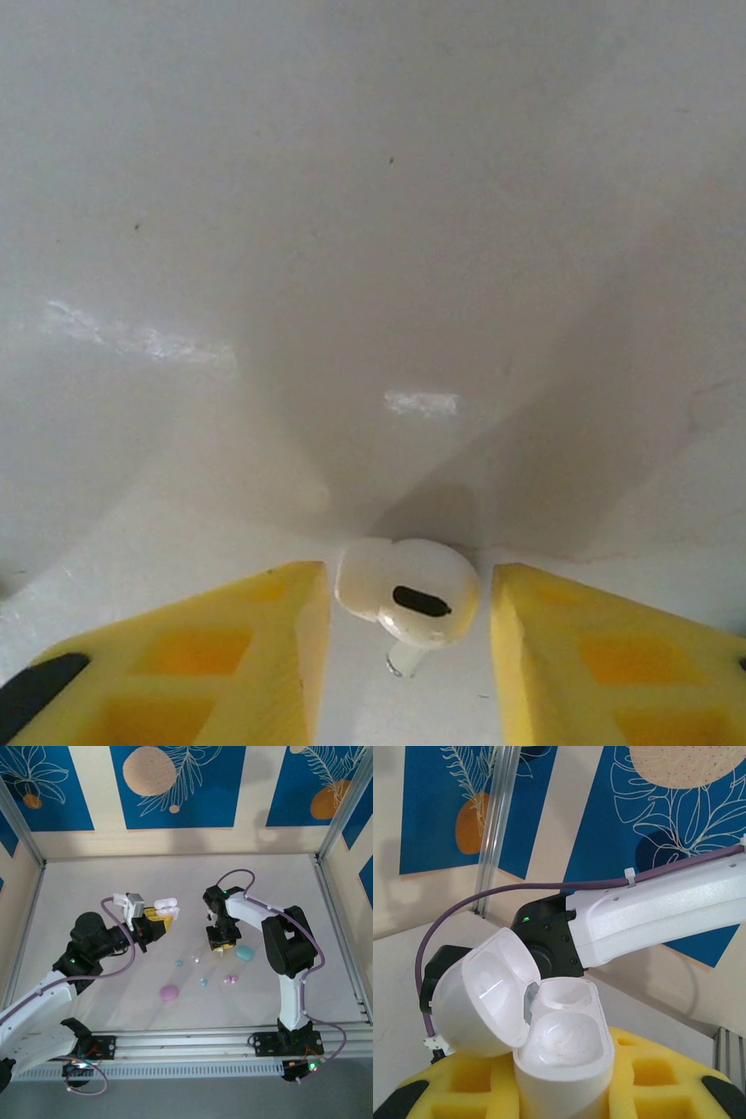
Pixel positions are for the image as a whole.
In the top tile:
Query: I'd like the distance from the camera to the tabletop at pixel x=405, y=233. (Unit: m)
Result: The tabletop at pixel x=405, y=233 sits about 0.072 m away.
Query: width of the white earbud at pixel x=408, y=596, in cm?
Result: About 1.7 cm, judging by the image.
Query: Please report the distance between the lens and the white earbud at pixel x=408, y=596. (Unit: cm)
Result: About 9.1 cm from the camera.
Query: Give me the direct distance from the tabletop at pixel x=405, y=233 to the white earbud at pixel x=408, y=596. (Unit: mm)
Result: It comes to 53 mm.
